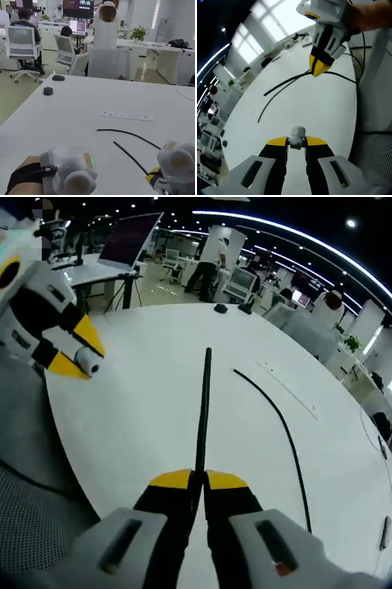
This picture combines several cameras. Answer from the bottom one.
what depth is the gland near (88, 364) at
Give it in cm. Roughly is fine. Format: JSON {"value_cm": 14}
Depth to point (213, 305), please. Give it in cm. Roughly is fine. Format: JSON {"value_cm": 86}
At what distance from the camera does point (242, 301) appear, in cm? Roughly is fine. Format: JSON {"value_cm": 256}
How much distance separates the camera from point (155, 447), in cm? Roughly is fine. Format: JSON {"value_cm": 26}
What distance separates point (265, 445) from the camera, in cm? Roughly is fine. Format: JSON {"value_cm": 33}
